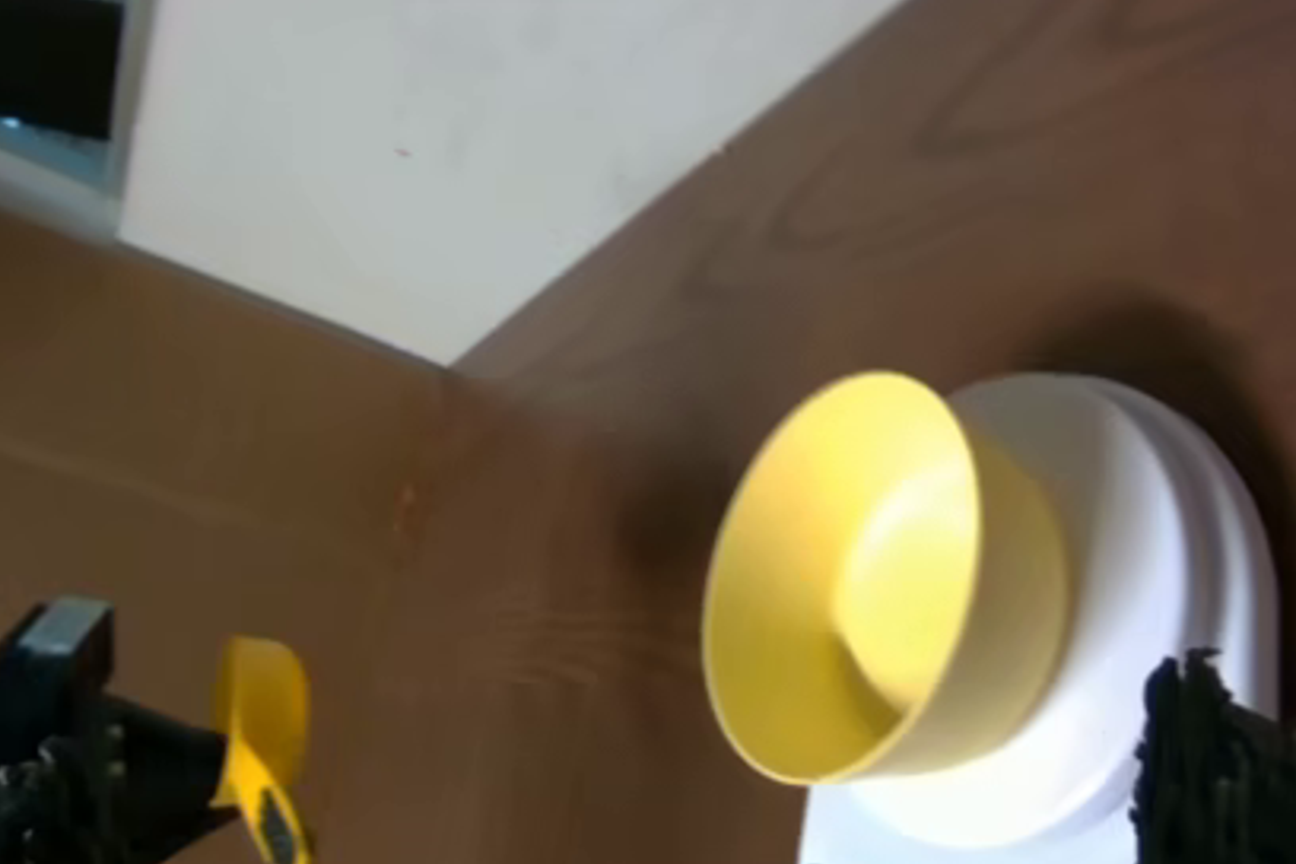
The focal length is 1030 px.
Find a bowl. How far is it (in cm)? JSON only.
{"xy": [891, 567], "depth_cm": 33.5}
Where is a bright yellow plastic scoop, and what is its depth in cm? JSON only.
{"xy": [262, 681], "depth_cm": 39.2}
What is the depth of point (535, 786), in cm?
59.4
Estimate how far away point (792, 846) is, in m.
0.389
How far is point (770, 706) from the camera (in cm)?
32.0
